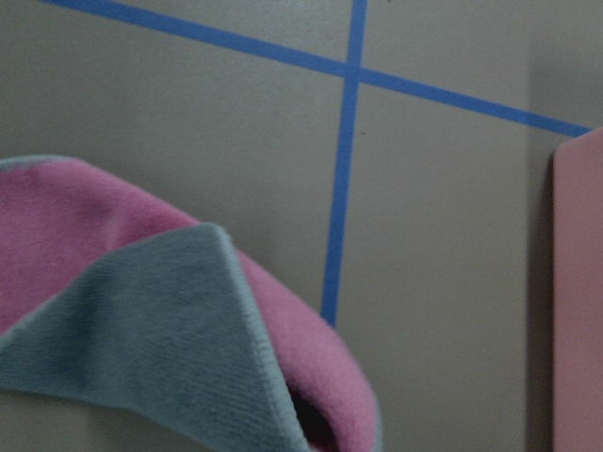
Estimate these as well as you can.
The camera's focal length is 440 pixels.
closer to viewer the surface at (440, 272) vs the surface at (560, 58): surface at (440, 272)
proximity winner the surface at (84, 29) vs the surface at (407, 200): surface at (84, 29)
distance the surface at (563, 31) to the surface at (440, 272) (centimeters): 22
